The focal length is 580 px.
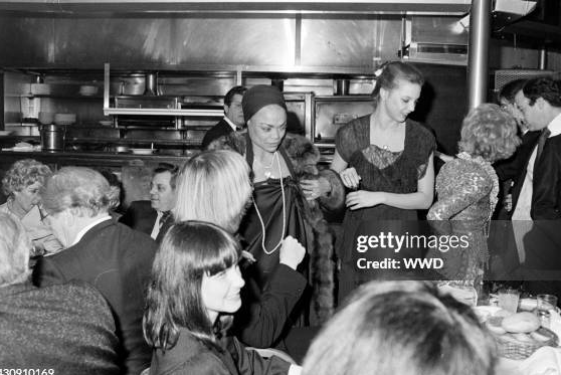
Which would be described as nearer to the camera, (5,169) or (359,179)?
(359,179)

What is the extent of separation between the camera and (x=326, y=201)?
3.01 m

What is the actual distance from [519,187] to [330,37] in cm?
554

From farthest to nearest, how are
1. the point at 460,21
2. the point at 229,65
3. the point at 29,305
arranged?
the point at 229,65 > the point at 460,21 > the point at 29,305

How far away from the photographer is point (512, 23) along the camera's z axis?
17.9ft

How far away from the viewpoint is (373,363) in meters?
0.89

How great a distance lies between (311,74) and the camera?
8.31 metres

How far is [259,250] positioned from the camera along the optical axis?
2.73 m

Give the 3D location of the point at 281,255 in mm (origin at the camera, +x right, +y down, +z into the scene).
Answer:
(2, 273, 2335)

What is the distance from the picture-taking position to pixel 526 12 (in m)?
5.06

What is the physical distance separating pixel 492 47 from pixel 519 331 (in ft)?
25.7

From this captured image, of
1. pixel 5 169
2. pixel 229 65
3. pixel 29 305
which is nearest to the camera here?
pixel 29 305

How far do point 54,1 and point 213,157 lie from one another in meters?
4.57

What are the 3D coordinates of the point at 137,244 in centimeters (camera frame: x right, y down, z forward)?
(-54, 22, 222)

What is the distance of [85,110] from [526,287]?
7167 millimetres

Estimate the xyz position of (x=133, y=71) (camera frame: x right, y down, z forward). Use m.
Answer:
(-2.13, -1.67, 8.46)

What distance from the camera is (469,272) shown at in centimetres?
280

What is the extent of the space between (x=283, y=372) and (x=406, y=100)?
5.56 ft

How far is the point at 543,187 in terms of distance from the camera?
3193 mm

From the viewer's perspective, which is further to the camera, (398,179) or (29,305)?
(398,179)

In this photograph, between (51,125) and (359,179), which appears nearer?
(359,179)

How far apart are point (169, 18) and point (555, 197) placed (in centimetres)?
705

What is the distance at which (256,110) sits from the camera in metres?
2.79
